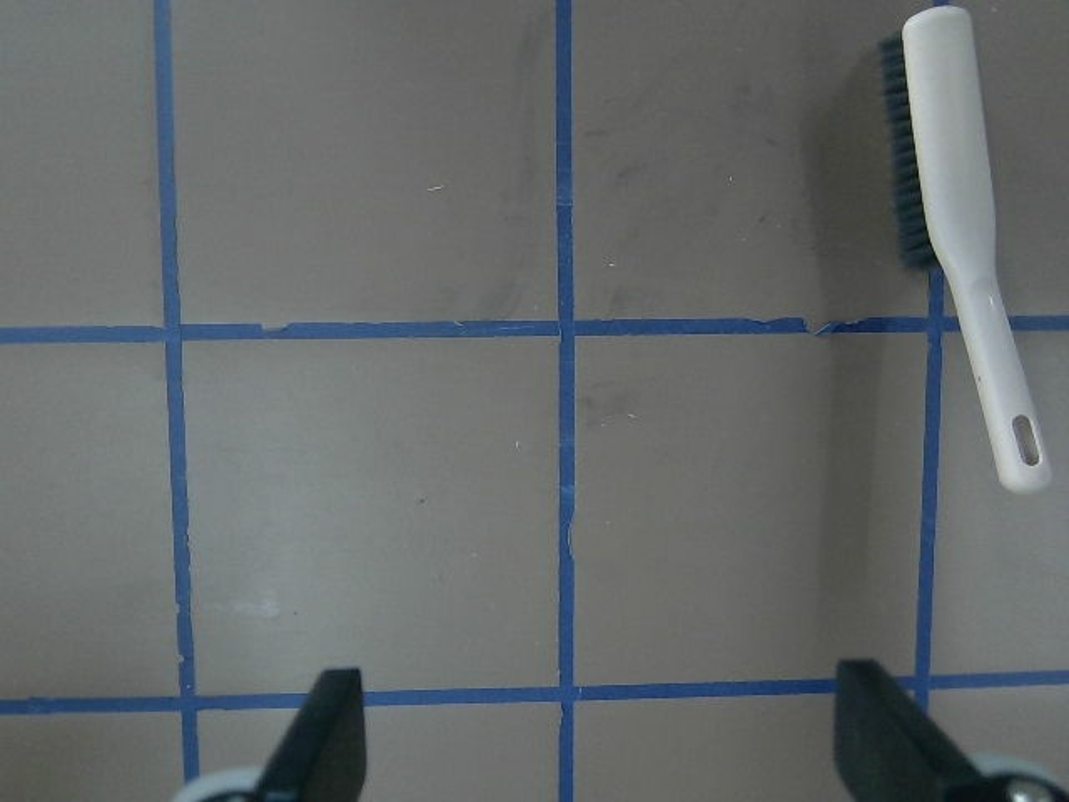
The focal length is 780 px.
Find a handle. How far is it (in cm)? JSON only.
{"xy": [1023, 466], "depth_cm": 41.6}
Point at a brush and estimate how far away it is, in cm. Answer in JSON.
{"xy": [944, 196], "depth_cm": 43.7}
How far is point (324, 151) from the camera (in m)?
0.47
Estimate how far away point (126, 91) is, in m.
0.47
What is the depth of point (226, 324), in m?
0.48
